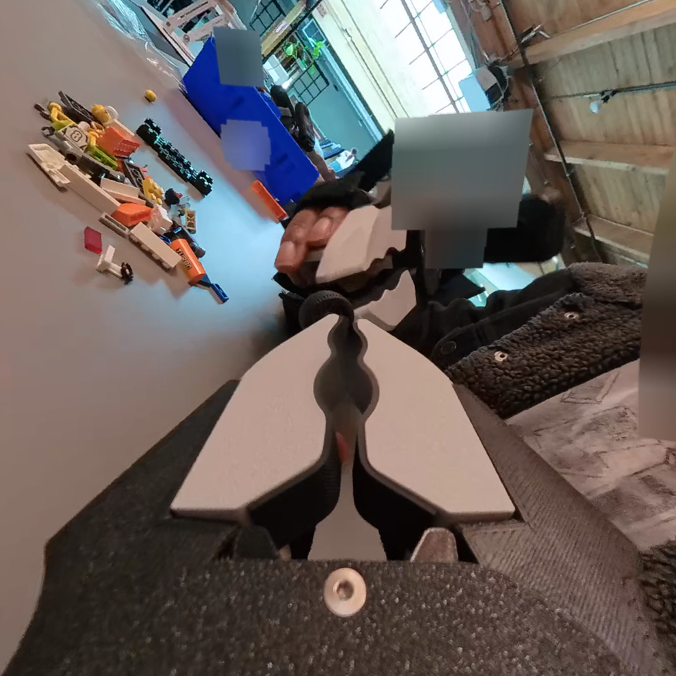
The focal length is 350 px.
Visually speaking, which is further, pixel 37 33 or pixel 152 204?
pixel 37 33

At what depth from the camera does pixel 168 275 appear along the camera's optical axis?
0.248 m

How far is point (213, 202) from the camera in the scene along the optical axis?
415 millimetres

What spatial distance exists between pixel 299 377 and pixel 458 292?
100.0 centimetres

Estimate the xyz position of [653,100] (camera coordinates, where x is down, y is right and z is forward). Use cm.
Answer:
(-216.1, 288.7, 318.3)

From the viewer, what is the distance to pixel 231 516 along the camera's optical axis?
6.2 centimetres

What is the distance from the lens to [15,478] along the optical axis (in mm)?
113

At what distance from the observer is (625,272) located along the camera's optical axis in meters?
0.318

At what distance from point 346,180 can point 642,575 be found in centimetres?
26.0

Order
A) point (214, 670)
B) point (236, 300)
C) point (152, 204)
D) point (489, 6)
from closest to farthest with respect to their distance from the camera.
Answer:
point (214, 670), point (152, 204), point (236, 300), point (489, 6)

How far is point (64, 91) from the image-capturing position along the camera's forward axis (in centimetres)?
29.0

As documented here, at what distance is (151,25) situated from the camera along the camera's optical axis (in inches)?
33.00

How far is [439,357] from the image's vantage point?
0.377 m

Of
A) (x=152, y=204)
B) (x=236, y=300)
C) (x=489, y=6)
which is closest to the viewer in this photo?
(x=152, y=204)

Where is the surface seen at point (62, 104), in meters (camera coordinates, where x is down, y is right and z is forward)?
(-0.170, -0.201, 0.273)

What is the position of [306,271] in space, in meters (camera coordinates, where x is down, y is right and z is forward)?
(-0.038, -0.017, 0.208)

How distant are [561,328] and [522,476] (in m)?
0.290

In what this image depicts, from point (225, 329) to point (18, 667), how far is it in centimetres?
23.1

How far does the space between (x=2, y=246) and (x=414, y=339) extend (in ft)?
1.177

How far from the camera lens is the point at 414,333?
1.378 feet

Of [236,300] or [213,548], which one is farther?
[236,300]

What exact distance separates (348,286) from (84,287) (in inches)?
5.23
